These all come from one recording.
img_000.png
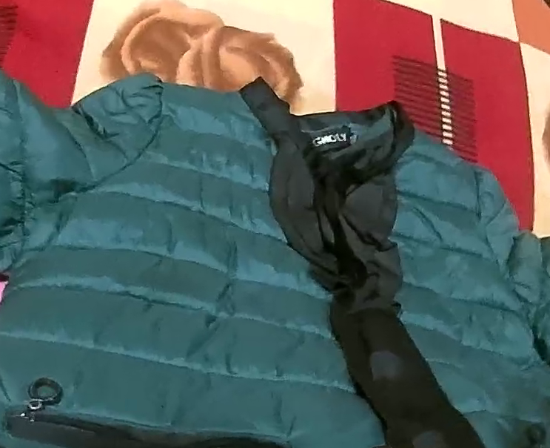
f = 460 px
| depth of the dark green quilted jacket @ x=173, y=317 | 23 cm |
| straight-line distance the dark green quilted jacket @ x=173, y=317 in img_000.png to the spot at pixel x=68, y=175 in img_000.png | 13 cm |
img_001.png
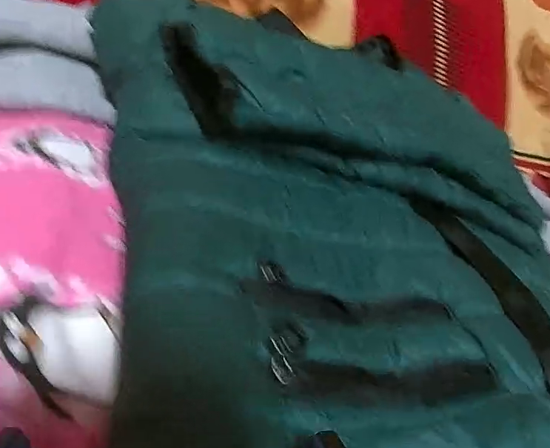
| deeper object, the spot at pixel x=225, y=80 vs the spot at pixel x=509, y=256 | The spot at pixel x=509, y=256 |
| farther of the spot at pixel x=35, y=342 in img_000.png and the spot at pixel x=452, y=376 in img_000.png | The spot at pixel x=452, y=376 in img_000.png |
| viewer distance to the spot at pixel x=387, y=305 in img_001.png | 20 cm |
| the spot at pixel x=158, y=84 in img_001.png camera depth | 28 cm |
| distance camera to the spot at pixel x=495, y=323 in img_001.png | 21 cm |
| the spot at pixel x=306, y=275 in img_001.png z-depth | 19 cm |
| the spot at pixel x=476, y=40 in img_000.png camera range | 52 cm |
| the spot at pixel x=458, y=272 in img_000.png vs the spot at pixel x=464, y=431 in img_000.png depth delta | 18 cm |
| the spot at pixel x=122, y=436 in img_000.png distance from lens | 15 cm |
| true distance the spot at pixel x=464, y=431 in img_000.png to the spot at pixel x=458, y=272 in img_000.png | 20 cm |
